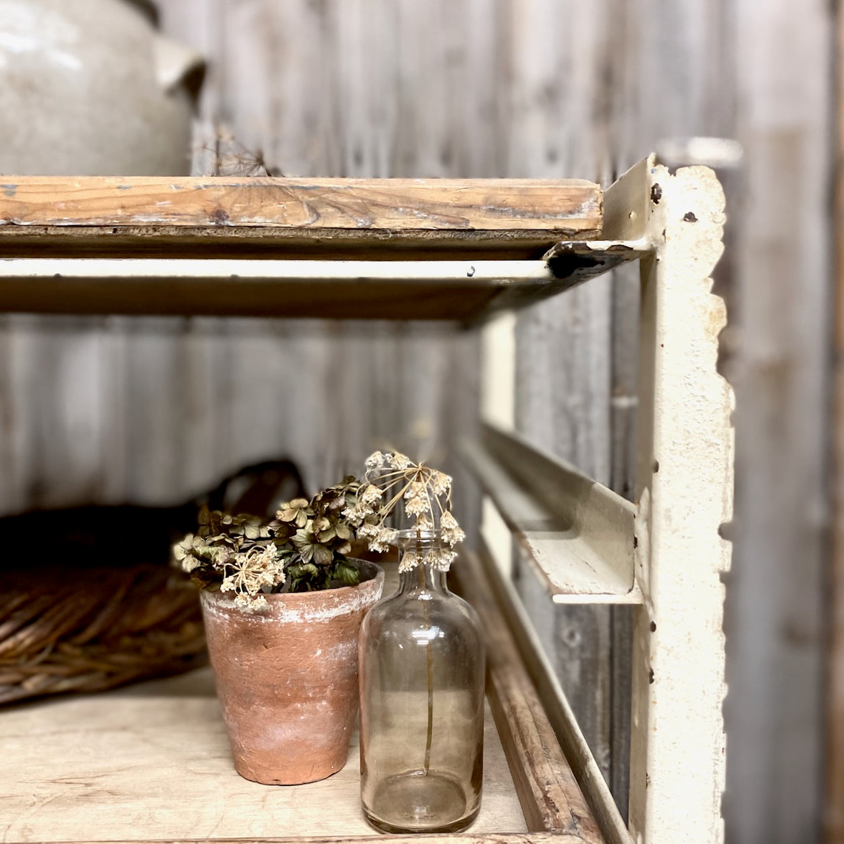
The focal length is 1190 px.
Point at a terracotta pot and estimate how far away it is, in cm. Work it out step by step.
Position in the image: (289, 678)
Opposite edges: (271, 783), (304, 593)
Size in pixels = √((304 − 271)² + (783 − 593)²) = 193 px
Real size ≈ 10.8 cm
Depth = focal length × real size / size in pixels = 1190 × 10.8 / 193 = 66.6 cm
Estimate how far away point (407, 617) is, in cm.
64.5
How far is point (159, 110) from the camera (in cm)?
83.0
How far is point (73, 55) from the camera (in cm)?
78.5
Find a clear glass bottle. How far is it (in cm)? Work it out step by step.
Position in the image: (422, 705)
Opposite edges: (419, 831), (425, 535)
Size in pixels = √((425 − 419)² + (831 − 535)²) = 296 px
Real size ≈ 16.2 cm
Depth = focal length × real size / size in pixels = 1190 × 16.2 / 296 = 65.1 cm
